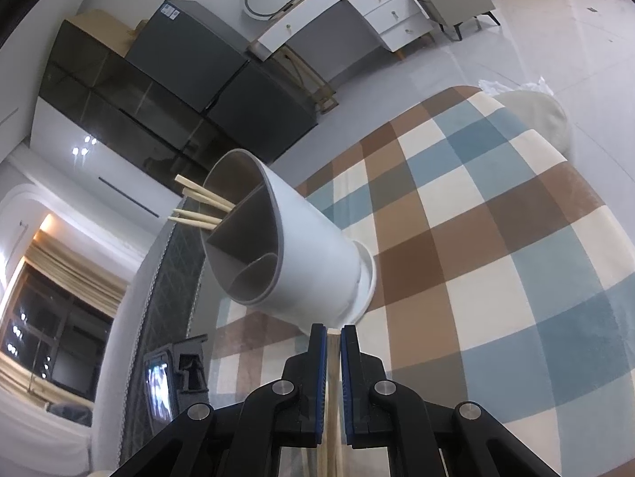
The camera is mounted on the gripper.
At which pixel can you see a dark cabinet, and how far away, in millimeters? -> (171,86), 1259 millimetres
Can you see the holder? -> yes
